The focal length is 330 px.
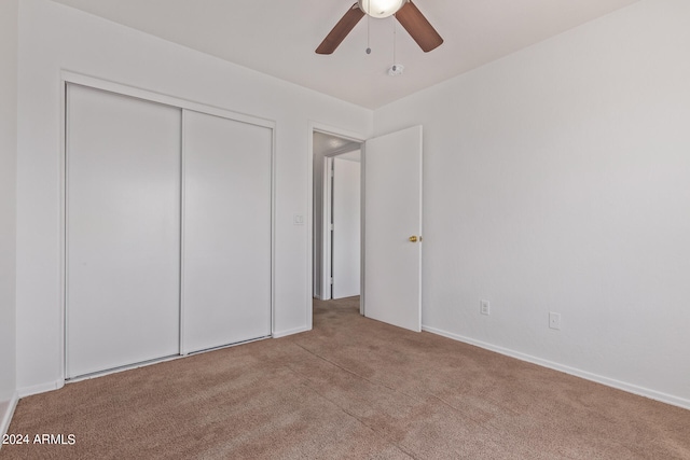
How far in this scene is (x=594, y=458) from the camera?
1.50 meters

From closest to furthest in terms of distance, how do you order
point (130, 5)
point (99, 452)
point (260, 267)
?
point (99, 452) → point (130, 5) → point (260, 267)

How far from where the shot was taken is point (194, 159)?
2.71 metres

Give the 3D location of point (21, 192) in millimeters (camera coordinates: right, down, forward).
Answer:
(-1953, -228, 1984)

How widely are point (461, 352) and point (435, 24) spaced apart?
2.54 meters

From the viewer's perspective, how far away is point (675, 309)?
6.49ft

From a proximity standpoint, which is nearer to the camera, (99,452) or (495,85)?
(99,452)

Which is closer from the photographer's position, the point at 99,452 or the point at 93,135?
the point at 99,452

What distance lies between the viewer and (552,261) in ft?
8.13

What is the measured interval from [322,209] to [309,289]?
5.13ft

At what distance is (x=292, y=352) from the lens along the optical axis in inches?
108

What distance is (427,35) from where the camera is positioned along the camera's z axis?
1790 millimetres

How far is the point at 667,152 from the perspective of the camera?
199cm

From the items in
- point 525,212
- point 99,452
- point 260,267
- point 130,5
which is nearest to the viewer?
point 99,452

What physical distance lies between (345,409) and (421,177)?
2.26 metres

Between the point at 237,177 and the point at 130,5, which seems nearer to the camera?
the point at 130,5

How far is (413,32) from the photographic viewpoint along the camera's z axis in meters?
1.80

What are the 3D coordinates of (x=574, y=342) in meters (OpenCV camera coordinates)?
(1.65, 0.81, 2.37)

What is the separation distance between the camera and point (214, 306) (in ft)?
9.28

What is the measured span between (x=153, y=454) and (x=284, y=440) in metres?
0.58

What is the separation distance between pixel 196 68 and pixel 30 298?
2001 millimetres

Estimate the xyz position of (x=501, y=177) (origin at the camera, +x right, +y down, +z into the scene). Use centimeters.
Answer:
(133, -45, 278)

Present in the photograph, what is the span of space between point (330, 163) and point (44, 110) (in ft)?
10.2
